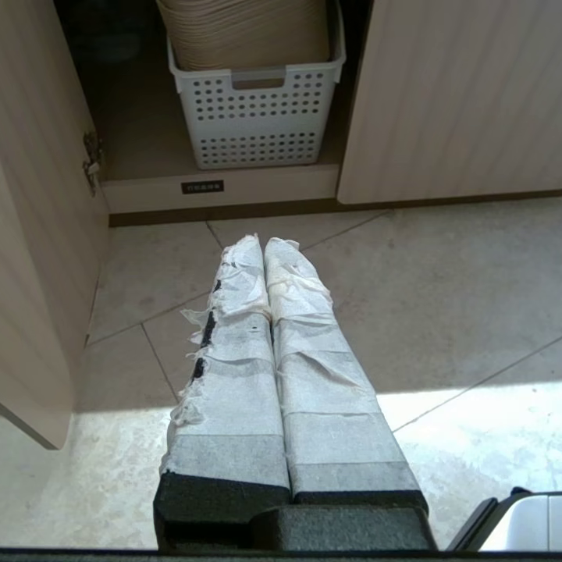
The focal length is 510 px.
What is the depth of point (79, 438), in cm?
73.4
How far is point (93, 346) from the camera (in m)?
0.811
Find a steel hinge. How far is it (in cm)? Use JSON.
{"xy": [92, 143], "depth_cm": 79.7}
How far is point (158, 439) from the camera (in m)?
0.729
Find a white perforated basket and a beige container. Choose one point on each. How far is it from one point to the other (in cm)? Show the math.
White perforated basket: pixel (255, 126), depth: about 81.0 cm
Beige container: pixel (231, 33), depth: about 70.3 cm
Offset across the image: about 10.4 cm
Depth offset = 81.0 - 70.3 = 10.7 cm
Distance = sqrt(offset across the image^2 + depth offset^2) = sqrt(10.4^2 + 10.7^2) = 14.9 cm
